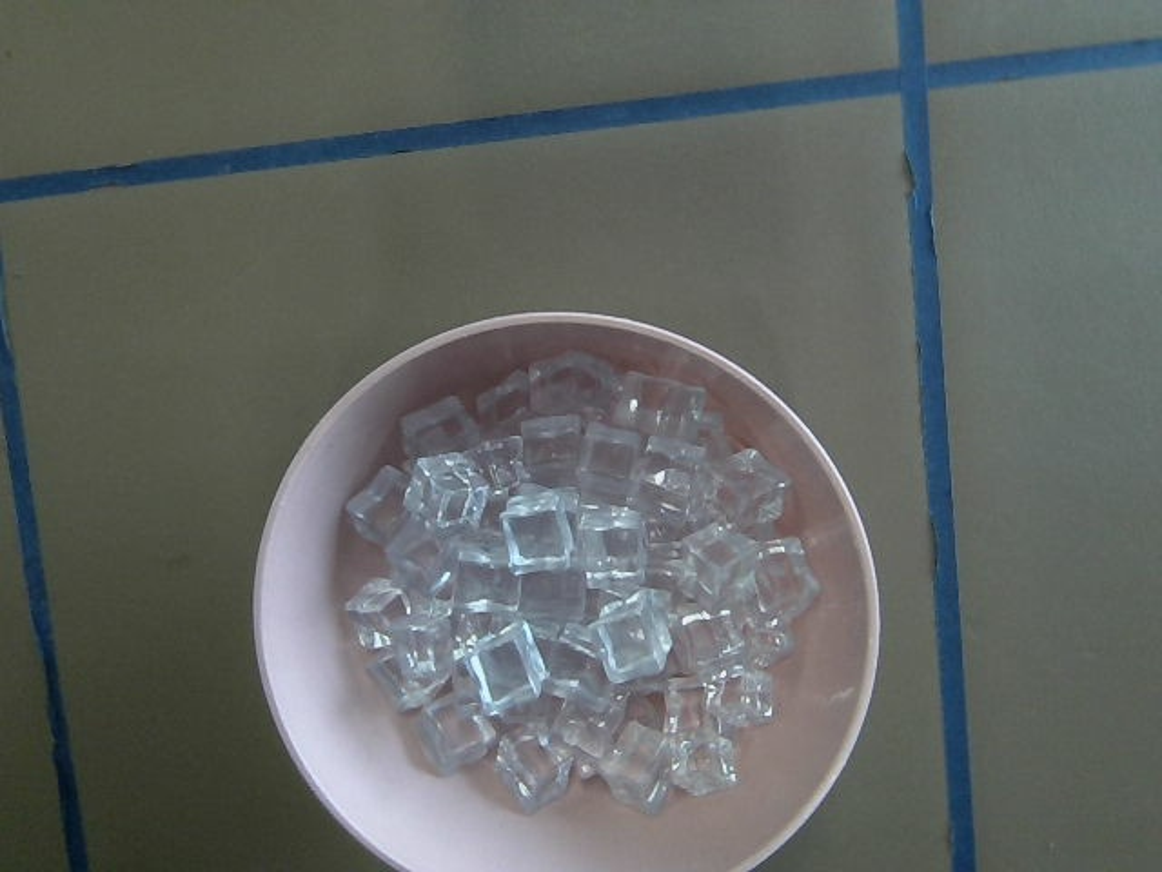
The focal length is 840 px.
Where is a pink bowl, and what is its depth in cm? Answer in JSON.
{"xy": [425, 822], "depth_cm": 30.6}
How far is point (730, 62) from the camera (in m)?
0.34
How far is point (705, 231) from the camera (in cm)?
35.1
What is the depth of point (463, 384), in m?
0.32
